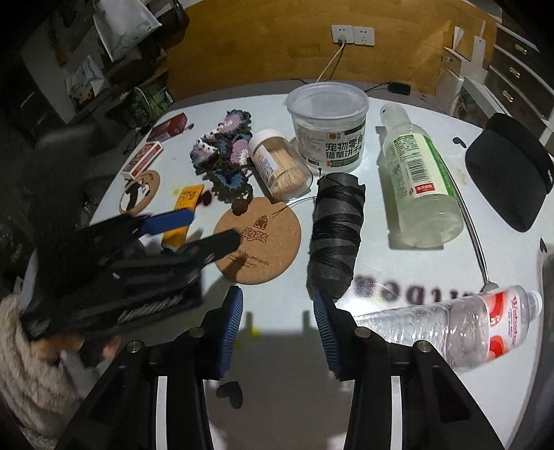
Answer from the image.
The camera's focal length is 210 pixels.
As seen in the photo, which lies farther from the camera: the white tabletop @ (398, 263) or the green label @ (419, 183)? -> white tabletop
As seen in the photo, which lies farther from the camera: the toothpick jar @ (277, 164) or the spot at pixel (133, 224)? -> toothpick jar @ (277, 164)
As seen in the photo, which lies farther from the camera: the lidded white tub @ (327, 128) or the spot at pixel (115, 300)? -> lidded white tub @ (327, 128)
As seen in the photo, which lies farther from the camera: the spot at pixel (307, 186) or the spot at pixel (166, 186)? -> spot at pixel (166, 186)
